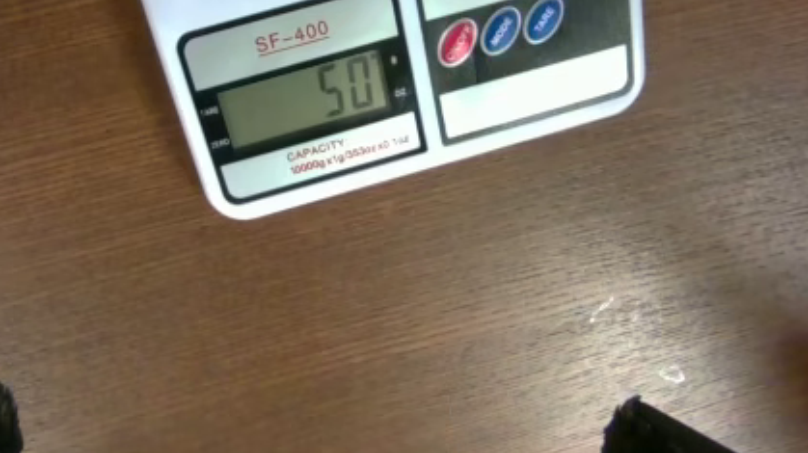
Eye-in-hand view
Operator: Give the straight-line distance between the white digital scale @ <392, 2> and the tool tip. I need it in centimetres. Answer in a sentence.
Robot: The Euclidean distance from the gripper fingertips to the white digital scale @ <392, 2> is 13.7 centimetres.
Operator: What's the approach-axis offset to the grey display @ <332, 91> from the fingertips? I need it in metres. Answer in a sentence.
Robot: The fingertips would draw level with the grey display @ <332, 91> after a forward move of 0.122 metres.
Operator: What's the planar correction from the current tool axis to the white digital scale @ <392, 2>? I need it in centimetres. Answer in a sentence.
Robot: To line the gripper up with the white digital scale @ <392, 2> in its own frame, it should move 2.1 centimetres right and 4.5 centimetres up.
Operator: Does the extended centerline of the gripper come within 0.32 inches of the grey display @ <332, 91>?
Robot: no
